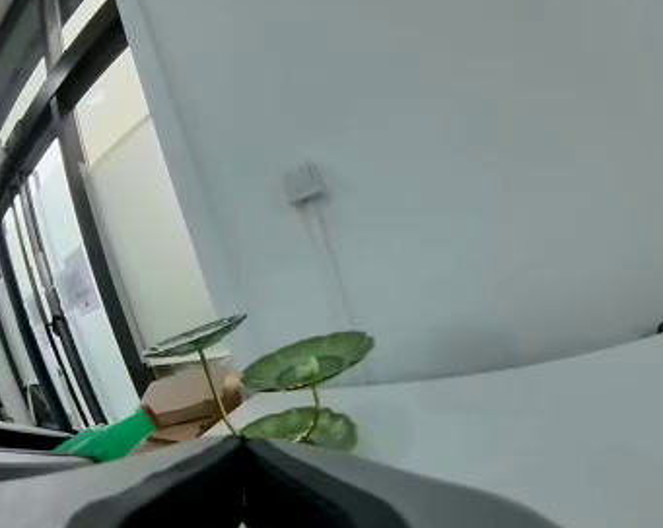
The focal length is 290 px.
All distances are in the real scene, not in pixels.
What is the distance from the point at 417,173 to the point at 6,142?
9.296 feet

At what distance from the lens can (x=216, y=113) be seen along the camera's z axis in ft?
2.441

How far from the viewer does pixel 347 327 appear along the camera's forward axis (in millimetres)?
744

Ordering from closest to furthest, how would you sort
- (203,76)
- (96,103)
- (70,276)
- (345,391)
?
(345,391), (203,76), (96,103), (70,276)

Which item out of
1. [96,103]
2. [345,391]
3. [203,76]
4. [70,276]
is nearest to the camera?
[345,391]

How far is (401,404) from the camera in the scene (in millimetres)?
549

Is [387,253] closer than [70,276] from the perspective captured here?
Yes

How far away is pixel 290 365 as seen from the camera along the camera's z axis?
1.513 ft

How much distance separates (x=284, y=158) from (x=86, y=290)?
5.148 feet

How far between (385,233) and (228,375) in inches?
22.84

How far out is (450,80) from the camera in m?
0.621

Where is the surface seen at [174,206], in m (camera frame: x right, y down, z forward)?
(-0.682, -0.272, 1.170)

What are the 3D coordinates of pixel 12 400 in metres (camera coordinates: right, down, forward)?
(-3.406, 1.511, 1.768)

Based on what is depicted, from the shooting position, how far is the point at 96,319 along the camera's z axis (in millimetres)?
1389

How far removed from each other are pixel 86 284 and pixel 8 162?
1383mm

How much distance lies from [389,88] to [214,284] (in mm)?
671

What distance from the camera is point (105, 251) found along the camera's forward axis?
132.4 cm

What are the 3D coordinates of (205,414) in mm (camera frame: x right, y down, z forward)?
(-312, 397, 655)

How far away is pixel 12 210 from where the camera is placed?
1515 millimetres

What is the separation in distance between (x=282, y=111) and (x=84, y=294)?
1.655 metres

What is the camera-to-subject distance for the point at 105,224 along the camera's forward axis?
51.83 inches

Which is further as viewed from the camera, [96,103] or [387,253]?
[96,103]

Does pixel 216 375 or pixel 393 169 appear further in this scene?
pixel 216 375
